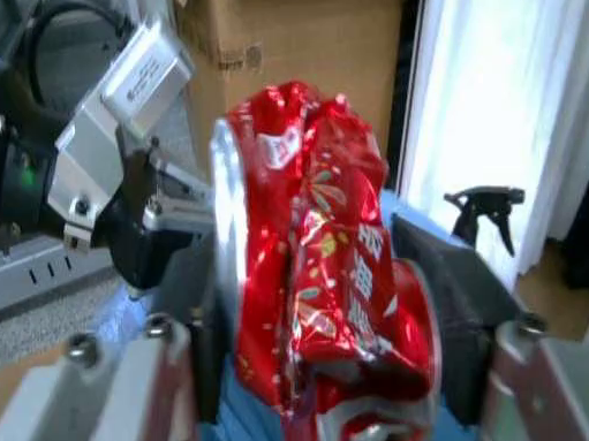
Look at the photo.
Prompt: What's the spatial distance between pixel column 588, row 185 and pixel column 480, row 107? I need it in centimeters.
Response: 38

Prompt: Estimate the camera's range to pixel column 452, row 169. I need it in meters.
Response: 0.59

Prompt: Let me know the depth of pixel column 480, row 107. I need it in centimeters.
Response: 55

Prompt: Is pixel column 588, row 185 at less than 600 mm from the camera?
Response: no

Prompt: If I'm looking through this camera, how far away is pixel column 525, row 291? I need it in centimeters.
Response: 68

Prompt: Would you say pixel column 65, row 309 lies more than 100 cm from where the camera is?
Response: no

